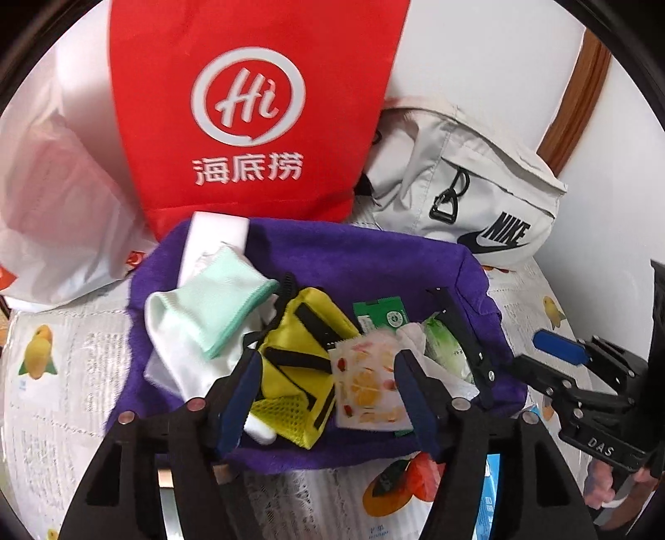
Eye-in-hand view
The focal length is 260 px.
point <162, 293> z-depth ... 14.0 centimeters.
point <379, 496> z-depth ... 15.0 centimeters.
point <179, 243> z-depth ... 20.5 centimeters.
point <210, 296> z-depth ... 15.4 centimeters.
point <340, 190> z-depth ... 24.7 centimeters.
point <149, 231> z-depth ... 23.4 centimeters.
